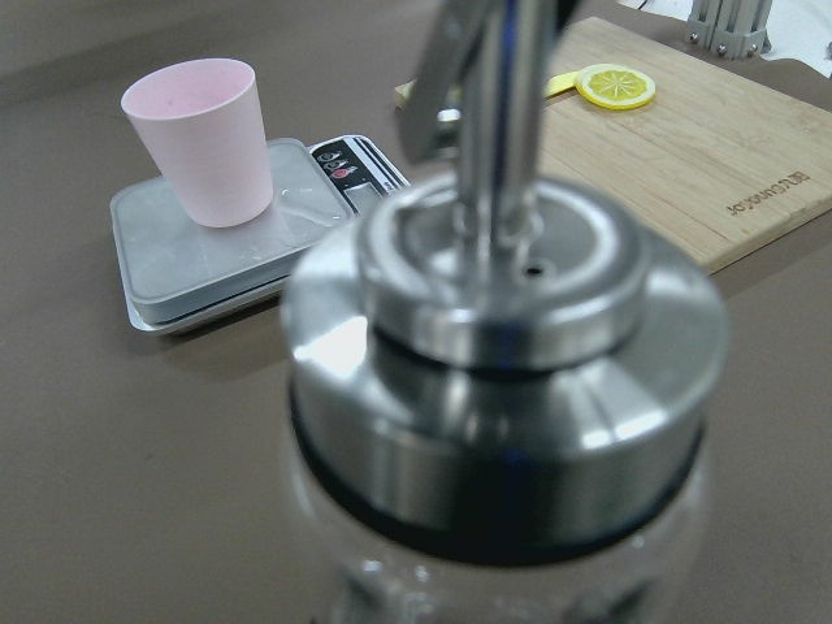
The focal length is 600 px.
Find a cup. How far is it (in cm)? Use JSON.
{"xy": [195, 116], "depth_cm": 32.1}
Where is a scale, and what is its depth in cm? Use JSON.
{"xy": [189, 273], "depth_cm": 36.3}
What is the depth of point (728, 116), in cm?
46.0
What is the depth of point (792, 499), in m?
0.265
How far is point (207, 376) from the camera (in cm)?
35.3
